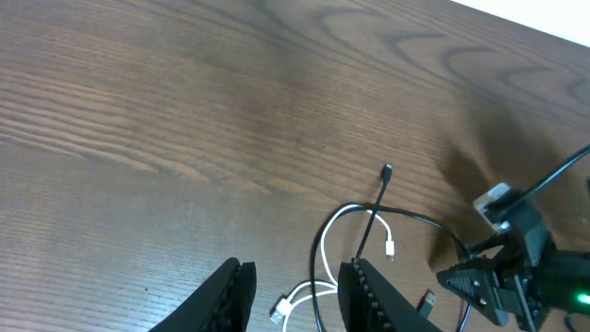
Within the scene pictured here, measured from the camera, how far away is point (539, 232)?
30.4 centimetres

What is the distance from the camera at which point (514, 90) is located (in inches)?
18.96

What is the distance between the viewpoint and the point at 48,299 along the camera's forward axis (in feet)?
1.004

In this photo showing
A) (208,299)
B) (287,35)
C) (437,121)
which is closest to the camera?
(208,299)

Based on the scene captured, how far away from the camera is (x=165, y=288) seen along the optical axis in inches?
13.00

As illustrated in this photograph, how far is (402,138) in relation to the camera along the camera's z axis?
0.423 metres

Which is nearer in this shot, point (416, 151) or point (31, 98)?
point (31, 98)

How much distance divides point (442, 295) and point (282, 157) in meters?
0.276

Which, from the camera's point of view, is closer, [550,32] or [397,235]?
[397,235]

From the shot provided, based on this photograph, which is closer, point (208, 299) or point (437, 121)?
point (208, 299)

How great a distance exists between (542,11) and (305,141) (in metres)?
0.441

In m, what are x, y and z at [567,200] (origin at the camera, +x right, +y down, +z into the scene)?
(0.424, 0.054, 0.468)

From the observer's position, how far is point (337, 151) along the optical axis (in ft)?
1.309

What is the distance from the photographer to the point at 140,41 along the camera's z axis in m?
0.368

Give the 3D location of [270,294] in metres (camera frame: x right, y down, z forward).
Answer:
(-0.028, 0.149, 0.352)

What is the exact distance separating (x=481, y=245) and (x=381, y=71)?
0.267m

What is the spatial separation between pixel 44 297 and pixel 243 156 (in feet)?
0.809

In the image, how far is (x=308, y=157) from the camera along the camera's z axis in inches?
15.32

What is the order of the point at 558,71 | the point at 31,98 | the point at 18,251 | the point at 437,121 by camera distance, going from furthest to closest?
the point at 558,71
the point at 437,121
the point at 31,98
the point at 18,251

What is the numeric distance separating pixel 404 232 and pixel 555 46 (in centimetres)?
43.4

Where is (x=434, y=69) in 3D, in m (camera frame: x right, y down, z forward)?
(0.208, -0.144, 0.454)

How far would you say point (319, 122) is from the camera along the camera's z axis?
40.0 cm

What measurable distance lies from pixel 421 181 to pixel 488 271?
14.6cm
